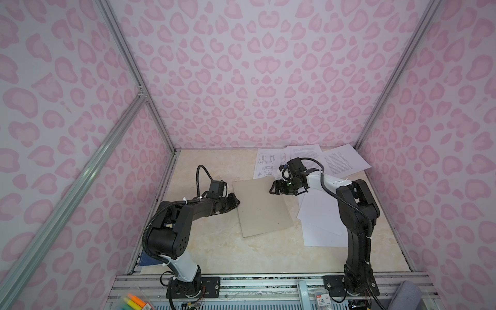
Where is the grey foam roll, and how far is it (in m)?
(408, 295), 0.700 m
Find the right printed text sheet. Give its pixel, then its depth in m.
(344, 160), 1.170 m
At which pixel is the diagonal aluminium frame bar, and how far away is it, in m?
(58, 212), 0.533 m
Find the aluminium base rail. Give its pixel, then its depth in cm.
(247, 291), 74.0 cm
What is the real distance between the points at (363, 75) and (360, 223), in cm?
73.6
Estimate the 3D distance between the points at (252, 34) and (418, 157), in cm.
87.1
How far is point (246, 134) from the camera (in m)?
1.191
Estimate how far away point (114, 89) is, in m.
0.788
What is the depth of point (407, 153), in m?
0.882
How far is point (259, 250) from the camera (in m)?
0.843
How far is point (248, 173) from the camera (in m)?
1.113
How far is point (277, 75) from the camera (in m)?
0.924
